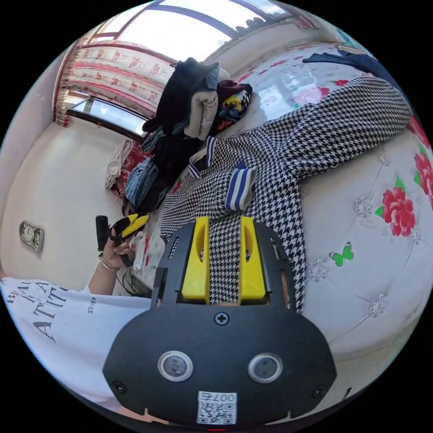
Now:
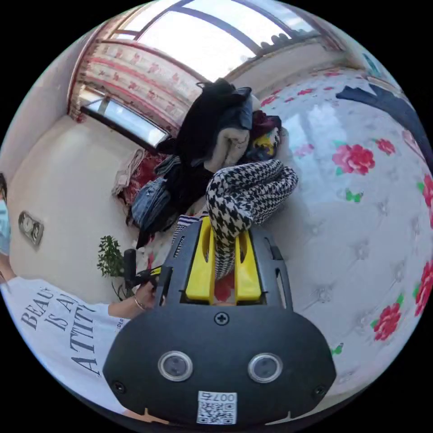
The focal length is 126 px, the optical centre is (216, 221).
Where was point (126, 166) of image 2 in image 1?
[116, 157]
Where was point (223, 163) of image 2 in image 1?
[200, 127]
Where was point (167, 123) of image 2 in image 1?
[151, 112]
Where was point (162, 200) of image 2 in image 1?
[151, 173]
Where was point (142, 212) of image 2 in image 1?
[134, 189]
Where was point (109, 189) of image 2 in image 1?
[103, 184]
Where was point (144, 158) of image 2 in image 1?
[133, 148]
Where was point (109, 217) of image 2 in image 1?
[105, 209]
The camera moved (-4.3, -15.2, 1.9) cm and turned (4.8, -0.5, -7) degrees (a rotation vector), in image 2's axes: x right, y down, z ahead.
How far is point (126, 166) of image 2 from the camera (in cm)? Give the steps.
In image 1: (116, 157)
Lens distortion: too large to triangulate
Depth ≈ 111.0 cm
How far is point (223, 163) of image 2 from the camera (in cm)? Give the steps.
In image 1: (200, 127)
Lens distortion: too large to triangulate
Depth ≈ 48.8 cm
